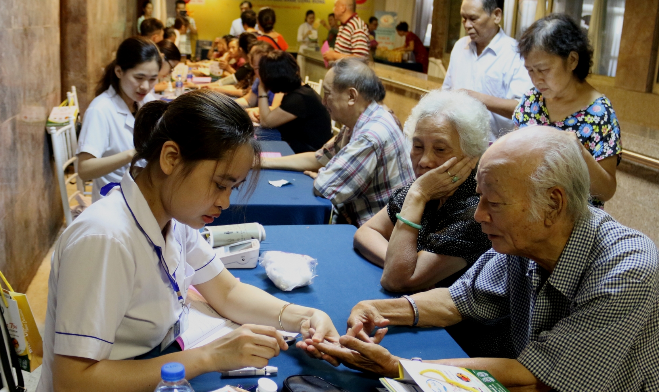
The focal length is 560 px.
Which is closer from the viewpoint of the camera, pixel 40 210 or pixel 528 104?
pixel 528 104

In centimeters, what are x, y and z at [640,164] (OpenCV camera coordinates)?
(168, -17, 303)

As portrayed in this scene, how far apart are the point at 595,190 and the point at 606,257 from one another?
1139 millimetres

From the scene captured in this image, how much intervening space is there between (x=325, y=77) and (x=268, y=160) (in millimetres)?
625

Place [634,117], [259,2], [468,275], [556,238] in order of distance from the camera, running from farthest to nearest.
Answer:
[259,2], [634,117], [468,275], [556,238]

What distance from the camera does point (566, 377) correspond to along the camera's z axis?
1.24m

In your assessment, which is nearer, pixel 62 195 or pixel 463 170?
pixel 463 170

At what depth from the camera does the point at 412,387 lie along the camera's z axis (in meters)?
1.19

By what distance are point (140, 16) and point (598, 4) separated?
29.4 ft

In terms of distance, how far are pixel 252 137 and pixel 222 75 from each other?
7.41 meters

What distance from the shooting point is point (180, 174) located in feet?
4.10

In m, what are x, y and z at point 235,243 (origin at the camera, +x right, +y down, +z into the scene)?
(-0.33, 0.17, 2.02)

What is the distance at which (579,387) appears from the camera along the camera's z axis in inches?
48.2

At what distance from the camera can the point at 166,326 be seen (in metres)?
1.33

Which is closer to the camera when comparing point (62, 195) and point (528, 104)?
point (528, 104)

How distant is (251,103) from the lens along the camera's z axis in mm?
6115

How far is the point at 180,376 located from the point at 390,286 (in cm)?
98

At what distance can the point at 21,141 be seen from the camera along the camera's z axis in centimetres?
326

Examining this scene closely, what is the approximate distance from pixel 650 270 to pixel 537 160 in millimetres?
333

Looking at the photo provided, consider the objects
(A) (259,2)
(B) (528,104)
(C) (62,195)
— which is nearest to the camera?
(B) (528,104)

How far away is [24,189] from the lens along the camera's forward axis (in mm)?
3369

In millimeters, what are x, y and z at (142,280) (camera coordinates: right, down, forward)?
(-403, 182, 1226)

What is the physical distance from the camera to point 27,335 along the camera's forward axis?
1.34m
